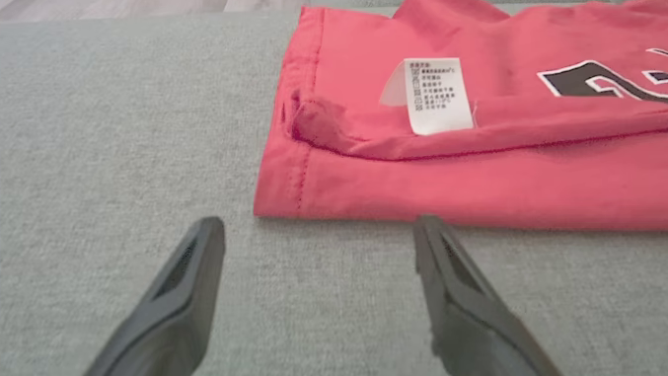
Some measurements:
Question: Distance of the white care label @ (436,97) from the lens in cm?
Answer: 20.3 cm.

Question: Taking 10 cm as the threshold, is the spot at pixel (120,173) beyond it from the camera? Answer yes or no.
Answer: Yes.

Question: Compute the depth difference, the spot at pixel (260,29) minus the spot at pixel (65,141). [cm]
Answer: 11.6 cm.

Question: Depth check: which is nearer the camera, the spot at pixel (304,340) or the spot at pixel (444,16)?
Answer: The spot at pixel (304,340).

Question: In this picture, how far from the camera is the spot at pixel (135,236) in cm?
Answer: 17.4 cm.

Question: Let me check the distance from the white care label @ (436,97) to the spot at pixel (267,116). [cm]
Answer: 8.1 cm.

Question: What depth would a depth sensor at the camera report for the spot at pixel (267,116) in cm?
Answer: 23.4 cm.

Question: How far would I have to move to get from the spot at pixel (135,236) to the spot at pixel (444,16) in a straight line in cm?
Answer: 22.6 cm.

